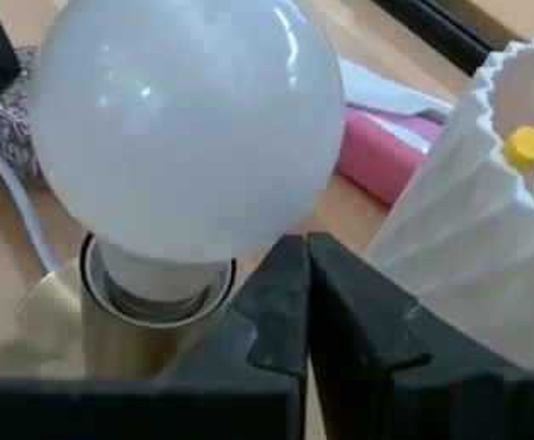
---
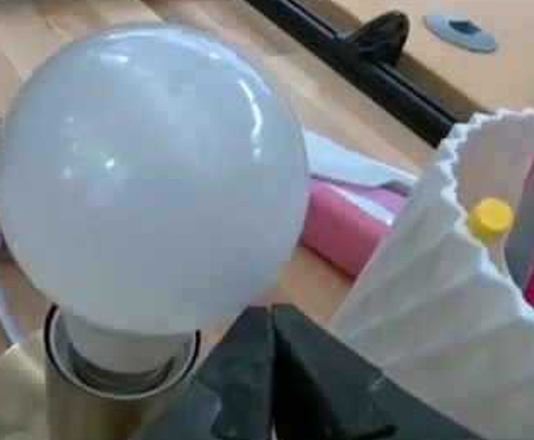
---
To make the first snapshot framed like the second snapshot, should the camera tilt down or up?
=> Up
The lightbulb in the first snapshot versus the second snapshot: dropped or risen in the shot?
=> Risen
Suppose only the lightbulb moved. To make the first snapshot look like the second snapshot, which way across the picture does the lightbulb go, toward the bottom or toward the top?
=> Toward the bottom
